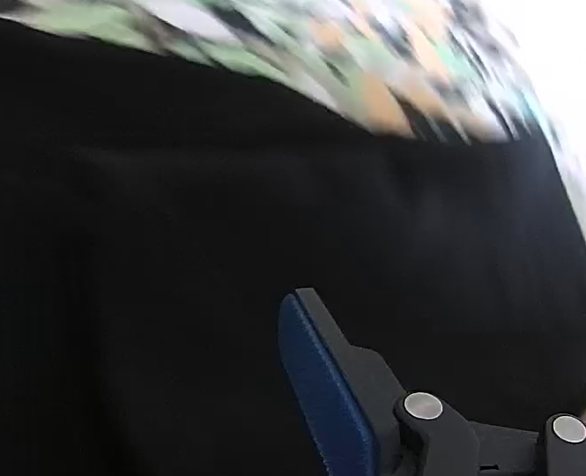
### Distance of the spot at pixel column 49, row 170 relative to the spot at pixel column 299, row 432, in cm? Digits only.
13

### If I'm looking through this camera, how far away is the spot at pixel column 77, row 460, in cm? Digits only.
15

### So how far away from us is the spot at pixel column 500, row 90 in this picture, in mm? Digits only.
402

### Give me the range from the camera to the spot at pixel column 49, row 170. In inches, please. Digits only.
7

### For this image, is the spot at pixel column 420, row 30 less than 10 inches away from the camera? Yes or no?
no

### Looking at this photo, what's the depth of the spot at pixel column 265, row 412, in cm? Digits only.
18

